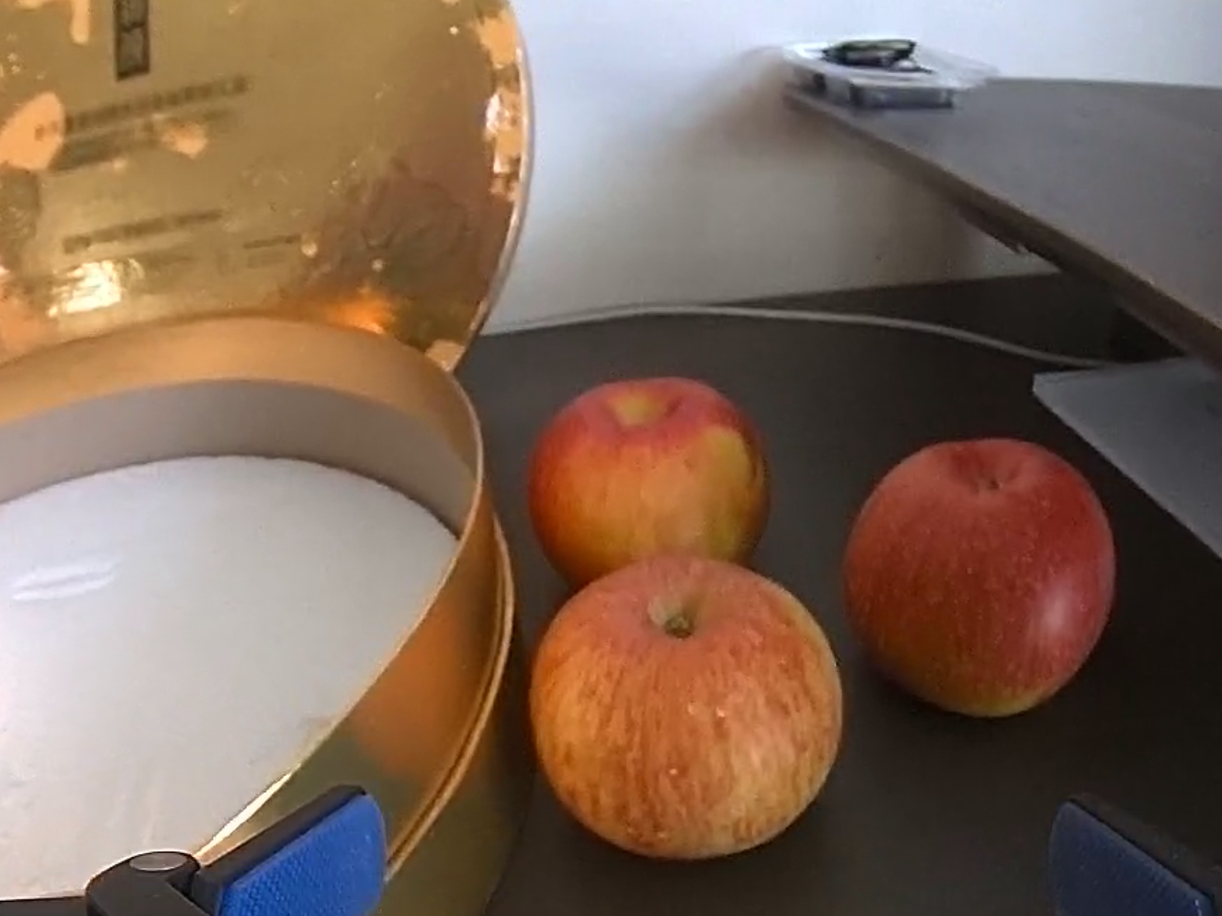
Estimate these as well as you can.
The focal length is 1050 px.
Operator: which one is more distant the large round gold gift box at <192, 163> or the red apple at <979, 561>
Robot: the large round gold gift box
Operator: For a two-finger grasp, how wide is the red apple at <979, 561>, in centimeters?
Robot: about 7.9 cm
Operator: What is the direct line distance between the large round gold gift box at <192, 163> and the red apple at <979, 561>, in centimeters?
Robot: about 37.1 cm
